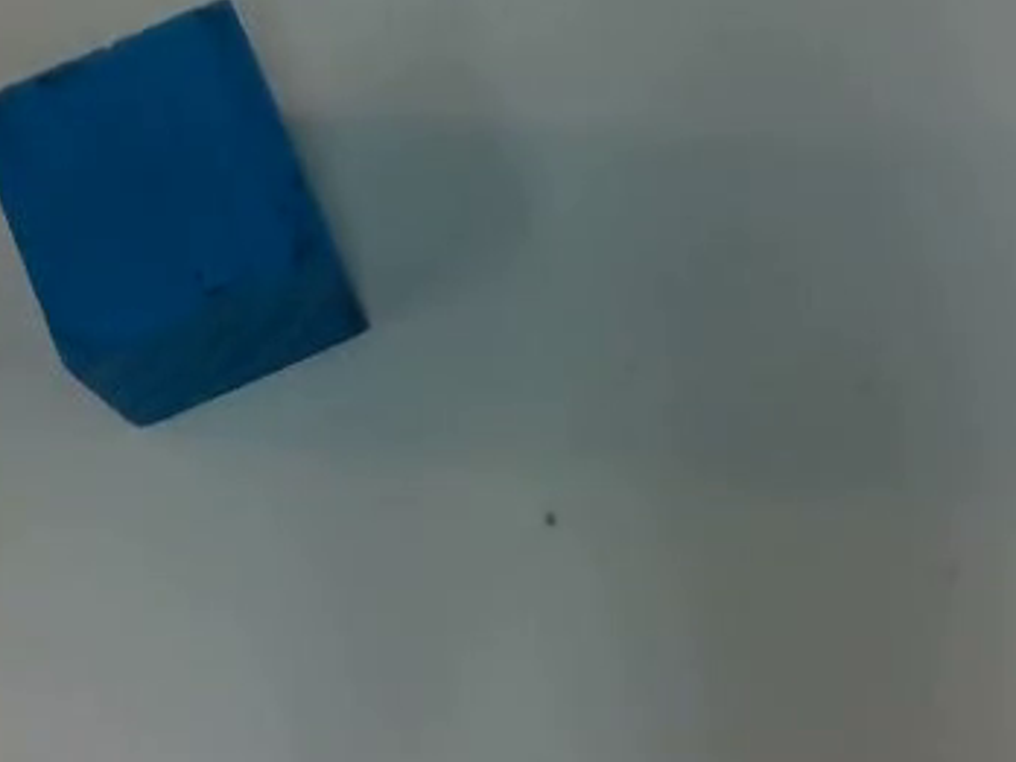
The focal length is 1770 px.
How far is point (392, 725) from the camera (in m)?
0.326
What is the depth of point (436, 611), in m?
0.329
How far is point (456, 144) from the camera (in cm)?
34.7
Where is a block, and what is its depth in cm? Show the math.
Pixel: (164, 211)
Opposite edges: (93, 53), (236, 386)
Apparent size = √((236 − 93)² + (386 − 53)²) = 362 px
Physical size ≈ 6.4 cm
Depth = focal length × physical size / apparent size = 1770 × 6.4 / 362 = 31.3 cm
